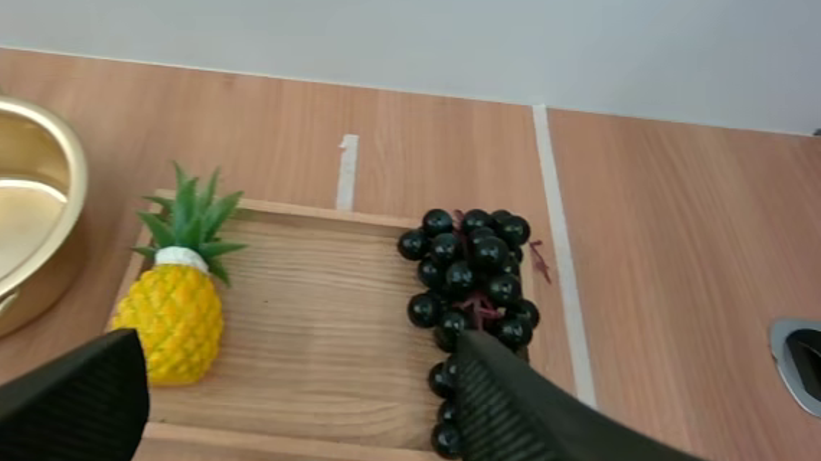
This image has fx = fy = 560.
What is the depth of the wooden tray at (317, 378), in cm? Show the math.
True size ~ 15.9 cm
Opposite edges: (303, 459), (334, 211)
Apparent size = sqrt((334 - 303)**2 + (459 - 211)**2) = 250 px
Depth = focal length * true size / apparent size = 560 * 15.9 / 250 = 35.6 cm
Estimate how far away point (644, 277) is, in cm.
40.5
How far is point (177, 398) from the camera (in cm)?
32.3
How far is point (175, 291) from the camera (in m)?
0.300
